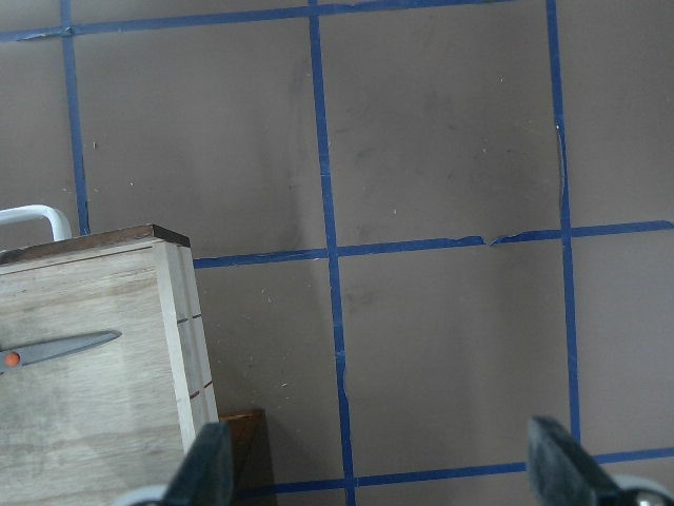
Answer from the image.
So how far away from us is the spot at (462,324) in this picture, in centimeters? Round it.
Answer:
50 cm
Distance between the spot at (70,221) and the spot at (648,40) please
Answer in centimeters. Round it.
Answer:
61 cm
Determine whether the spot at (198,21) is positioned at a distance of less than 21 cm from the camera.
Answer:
no
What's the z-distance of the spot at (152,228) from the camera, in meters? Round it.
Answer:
0.32 m
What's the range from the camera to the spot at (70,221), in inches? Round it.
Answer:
19 in
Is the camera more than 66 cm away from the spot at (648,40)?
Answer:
no
